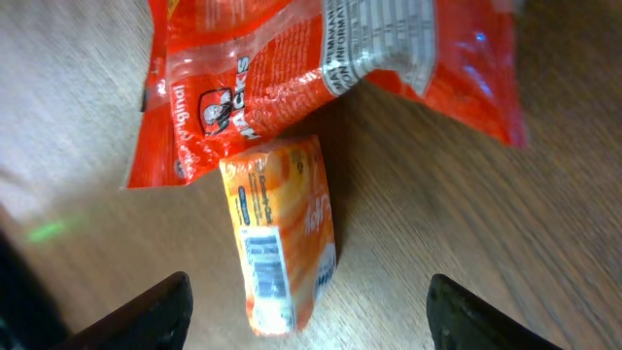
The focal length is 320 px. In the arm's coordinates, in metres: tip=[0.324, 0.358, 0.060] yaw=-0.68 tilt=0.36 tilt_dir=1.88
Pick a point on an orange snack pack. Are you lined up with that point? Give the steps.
Orange snack pack: at (275, 174)
Going straight down, the gripper lands at: (350, 212)
Offset right in the image ~ -0.019 m
Offset up in the image ~ 0.030 m
Image right, in the arm's axes = (cos(yaw), sin(yaw)) = (cos(-0.68), sin(-0.68)) = (0.778, -0.629)
Image up, in the arm's axes = (-sin(yaw), cos(yaw)) = (0.629, 0.778)
Move = offset right * image right + offset up * image up = -0.019 * (0.778, -0.629) + 0.030 * (0.629, 0.778) = (0.004, 0.035) m
New position = tip + move = (0.324, 0.358) + (0.004, 0.035) = (0.328, 0.393) m
Distance to move = sqrt(0.004**2 + 0.035**2) = 0.035 m
Lined up (within 0.02 m)? 0.035 >= 0.02, so no
